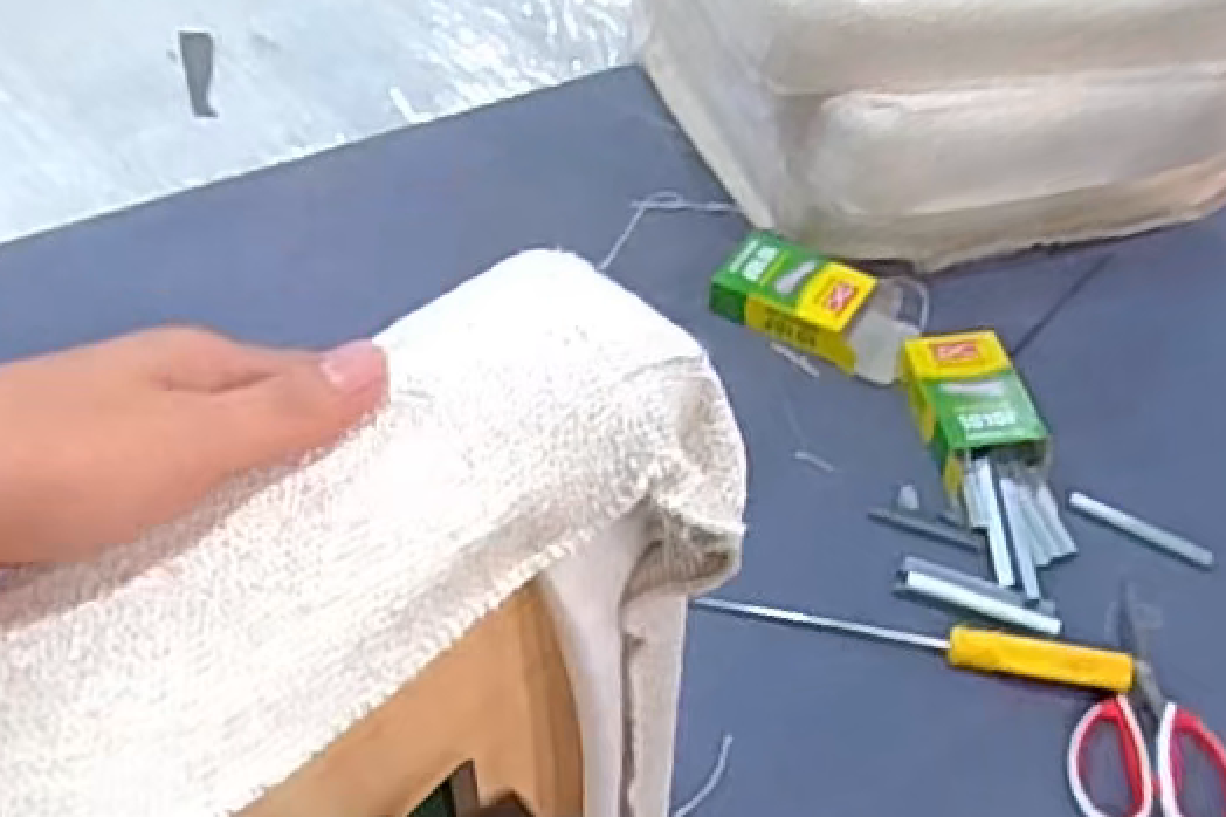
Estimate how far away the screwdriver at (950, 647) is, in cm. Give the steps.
Edges: (696, 601), (1139, 678)
Actual size parallel to the image plane ≈ 28.5 cm
Size in the image = √((1139 − 696)² + (678 − 601)²) = 450 px
Focal length ≈ 1360 px
Depth = focal length × actual size / size in the image = 1360 × 28.5 / 450 = 86.1 cm
